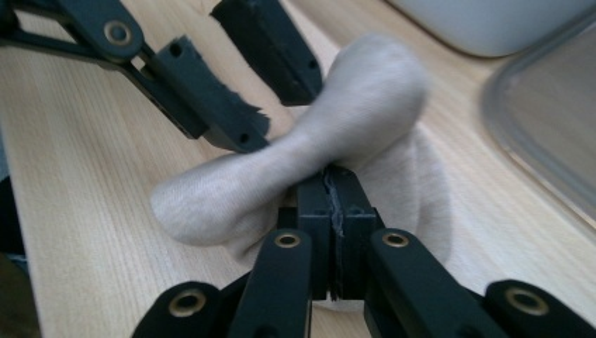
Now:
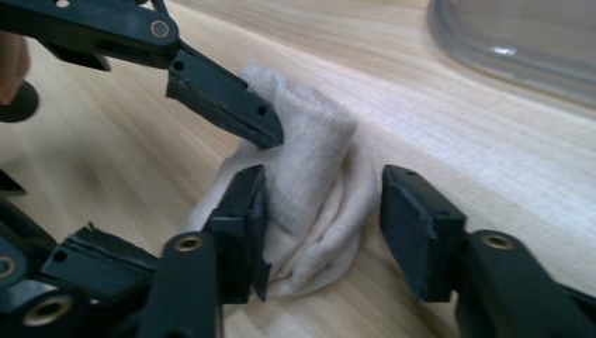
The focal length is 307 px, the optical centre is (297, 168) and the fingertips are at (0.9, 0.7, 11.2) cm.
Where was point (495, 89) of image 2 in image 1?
[516, 177]
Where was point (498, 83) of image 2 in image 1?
[520, 173]
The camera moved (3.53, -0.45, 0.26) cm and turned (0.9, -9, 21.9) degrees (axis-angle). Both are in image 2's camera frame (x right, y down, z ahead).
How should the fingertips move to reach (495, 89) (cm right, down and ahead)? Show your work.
In image 1: (516, 177)
Lens distortion: small
Corrected for the turn = (516, 177) rotated by (-0.9, 9, -21.9) degrees = (583, 80)
Shift in x = 583 − 495 = 88 px
Pixels from centre = 583 − 297 = 286 px
Depth = (focal length × move right − pixels from centre × move ahead) / shift = (307 × 3.53 − 286 × 0.26) / 88 = (1083.71 − 74.36) / 88 = 1009.35 / 88 = 11.5 cm
Right of the camera = (x − centre x) × depth / focal length = (495 − 297) × 11.5 / 307 = 7.4 cm
Down from the camera = (y − centre y) × depth / focal length = (89 − 168) × 11.5 / 307 = -3.0 cm
Offset = (right, down, depth) − fingertips = (7.4, -3.0, 11.5) − (0.9, 0.7, 11.2) = (6.5, -3.7, 0.3) cm
Between the fingers? no
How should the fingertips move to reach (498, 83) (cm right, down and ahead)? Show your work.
In image 1: (520, 173)
Lens distortion: small
Corrected for the turn = (520, 173) rotated by (-0.9, 9, -21.9) degrees = (586, 74)
Shift in x = 586 − 498 = 88 px
Pixels from centre = 586 − 297 = 289 px
Depth = (focal length × move right − pixels from centre × move ahead) / shift = (307 × 3.53 − 289 × 0.26) / 88 = (1083.71 − 75.14) / 88 = 1008.57 / 88 = 11.5 cm
Right of the camera = (x − centre x) × depth / focal length = (498 − 297) × 11.5 / 307 = 7.5 cm
Down from the camera = (y − centre y) × depth / focal length = (83 − 168) × 11.5 / 307 = -3.2 cm
Offset = (right, down, depth) − fingertips = (7.5, -3.2, 11.5) − (0.9, 0.7, 11.2) = (6.6, -3.9, 0.3) cm
Between the fingers? no
